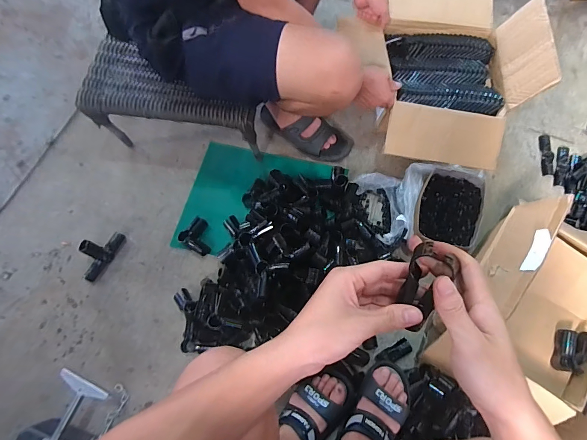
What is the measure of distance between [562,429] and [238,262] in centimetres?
76.7

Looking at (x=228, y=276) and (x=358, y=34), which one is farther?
(x=358, y=34)

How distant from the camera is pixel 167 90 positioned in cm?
81.0

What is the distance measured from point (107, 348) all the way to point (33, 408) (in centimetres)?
16.0

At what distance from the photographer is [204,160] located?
38.76 inches

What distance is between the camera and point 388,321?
308mm

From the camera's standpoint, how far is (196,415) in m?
0.31

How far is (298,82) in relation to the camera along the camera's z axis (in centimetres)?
57.8

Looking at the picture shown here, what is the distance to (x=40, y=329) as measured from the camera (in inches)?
33.78

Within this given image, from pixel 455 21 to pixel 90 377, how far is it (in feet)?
4.25

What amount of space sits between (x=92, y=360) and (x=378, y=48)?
1.03 meters

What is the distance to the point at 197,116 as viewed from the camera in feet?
2.65

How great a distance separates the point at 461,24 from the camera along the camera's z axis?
3.041 feet

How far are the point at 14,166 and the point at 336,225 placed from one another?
2.952 ft

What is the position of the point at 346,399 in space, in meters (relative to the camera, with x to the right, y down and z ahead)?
(0.115, 0.385, 0.725)

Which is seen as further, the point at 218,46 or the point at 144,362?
the point at 144,362

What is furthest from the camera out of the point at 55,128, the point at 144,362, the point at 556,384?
the point at 55,128

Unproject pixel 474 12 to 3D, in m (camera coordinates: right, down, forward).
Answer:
(0.515, -0.589, 0.924)

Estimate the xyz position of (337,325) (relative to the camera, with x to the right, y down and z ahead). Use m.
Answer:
(0.041, 0.094, 0.303)

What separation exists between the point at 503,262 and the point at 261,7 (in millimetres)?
660

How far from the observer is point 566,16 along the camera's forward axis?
3.476ft

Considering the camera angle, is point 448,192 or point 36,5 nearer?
point 448,192

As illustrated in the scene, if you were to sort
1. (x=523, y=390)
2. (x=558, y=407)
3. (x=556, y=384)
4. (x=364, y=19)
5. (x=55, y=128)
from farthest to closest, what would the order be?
(x=55, y=128)
(x=364, y=19)
(x=556, y=384)
(x=558, y=407)
(x=523, y=390)
